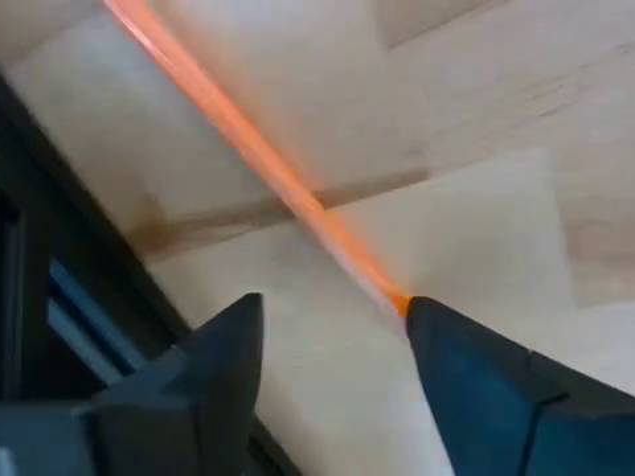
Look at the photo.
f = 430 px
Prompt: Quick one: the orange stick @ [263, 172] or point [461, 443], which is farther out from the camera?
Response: The orange stick @ [263, 172]

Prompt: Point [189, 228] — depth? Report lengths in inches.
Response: 4.8 inches

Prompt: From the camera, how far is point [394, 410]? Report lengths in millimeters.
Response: 152 millimeters

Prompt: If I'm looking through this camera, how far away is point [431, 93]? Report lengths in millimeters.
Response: 87 millimeters

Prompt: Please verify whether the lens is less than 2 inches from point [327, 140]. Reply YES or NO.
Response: NO

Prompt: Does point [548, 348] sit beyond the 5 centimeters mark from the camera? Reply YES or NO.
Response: YES

